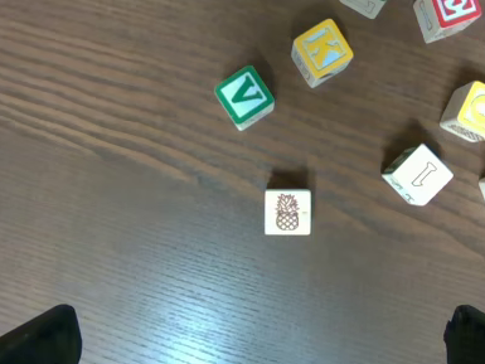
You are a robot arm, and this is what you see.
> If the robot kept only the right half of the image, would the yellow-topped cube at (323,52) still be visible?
Yes
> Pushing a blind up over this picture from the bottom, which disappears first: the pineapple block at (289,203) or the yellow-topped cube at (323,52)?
The pineapple block
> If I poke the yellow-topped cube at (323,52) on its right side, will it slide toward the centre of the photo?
Yes
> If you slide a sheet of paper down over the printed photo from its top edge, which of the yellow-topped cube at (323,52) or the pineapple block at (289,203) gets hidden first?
The yellow-topped cube
